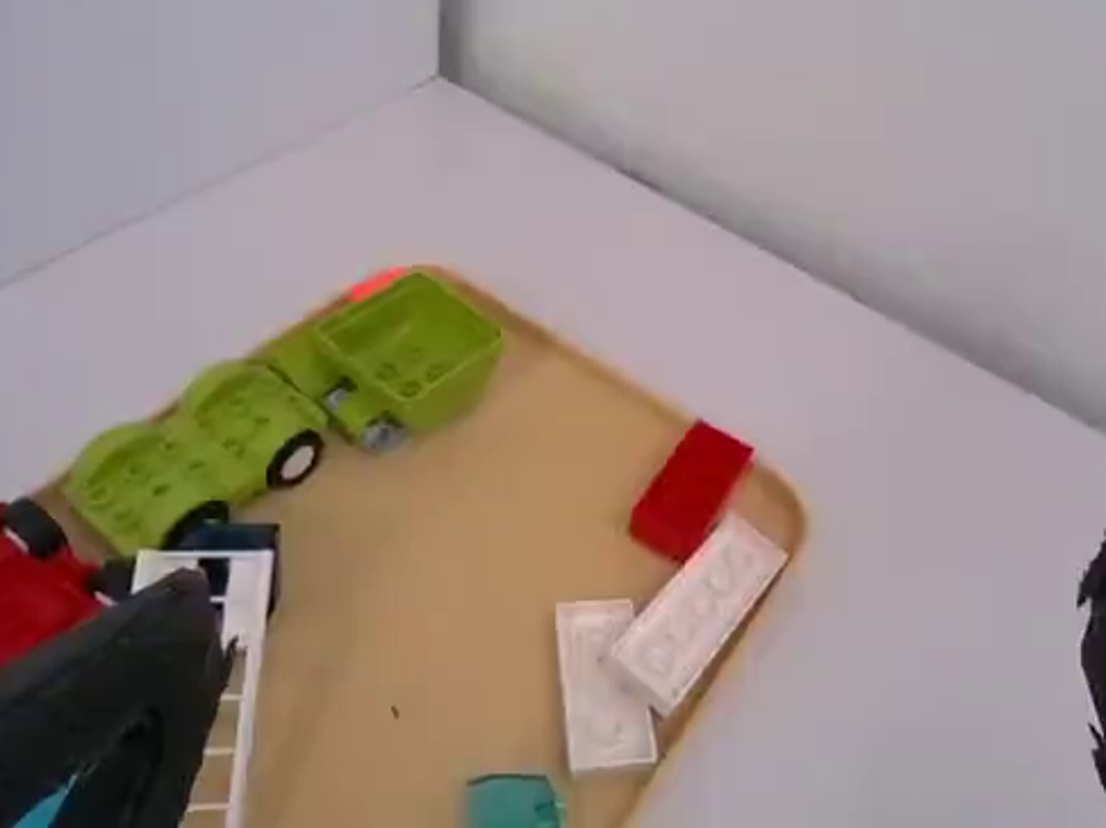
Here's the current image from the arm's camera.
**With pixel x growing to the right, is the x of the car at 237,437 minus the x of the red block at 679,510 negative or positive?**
Negative

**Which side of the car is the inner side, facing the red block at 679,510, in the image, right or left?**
Right

